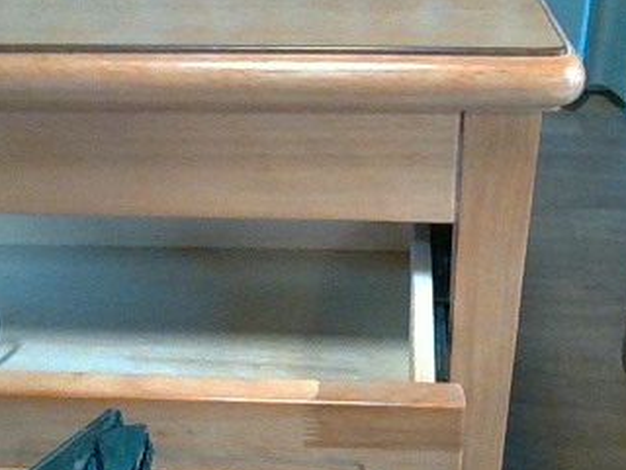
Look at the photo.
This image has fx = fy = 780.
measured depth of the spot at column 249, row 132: 15.0 inches
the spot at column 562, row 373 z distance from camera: 35.2 inches
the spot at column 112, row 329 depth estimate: 20.1 inches
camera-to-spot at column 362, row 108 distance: 14.2 inches
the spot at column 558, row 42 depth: 13.9 inches
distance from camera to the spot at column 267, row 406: 11.6 inches
